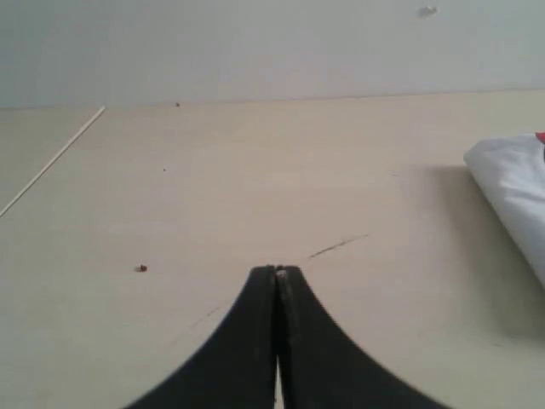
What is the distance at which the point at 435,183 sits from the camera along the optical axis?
1.519 feet

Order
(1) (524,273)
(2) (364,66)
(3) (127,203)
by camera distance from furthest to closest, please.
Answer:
(2) (364,66), (3) (127,203), (1) (524,273)

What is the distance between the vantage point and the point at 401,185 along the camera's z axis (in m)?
0.47

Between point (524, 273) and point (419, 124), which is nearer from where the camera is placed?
point (524, 273)

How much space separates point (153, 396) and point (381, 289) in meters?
0.31

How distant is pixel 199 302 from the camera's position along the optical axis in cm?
34.9

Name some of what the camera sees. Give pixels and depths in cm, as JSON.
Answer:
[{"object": "T-shirt", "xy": [515, 192], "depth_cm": 37.5}]

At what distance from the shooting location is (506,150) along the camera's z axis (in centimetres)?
42.1

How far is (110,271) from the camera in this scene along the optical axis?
1.269ft

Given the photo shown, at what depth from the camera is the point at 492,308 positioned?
32.4cm

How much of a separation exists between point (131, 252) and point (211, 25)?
368 millimetres

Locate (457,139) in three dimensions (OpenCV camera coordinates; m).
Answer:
(0.237, -0.059, 0.537)

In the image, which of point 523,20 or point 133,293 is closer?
point 133,293

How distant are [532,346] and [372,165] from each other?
0.26 m

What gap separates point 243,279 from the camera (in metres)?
0.37

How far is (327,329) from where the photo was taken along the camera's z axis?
0.272 ft

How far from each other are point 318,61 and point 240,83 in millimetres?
128

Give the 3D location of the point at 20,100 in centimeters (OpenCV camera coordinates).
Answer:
(-42.3, -14.4, 71.4)
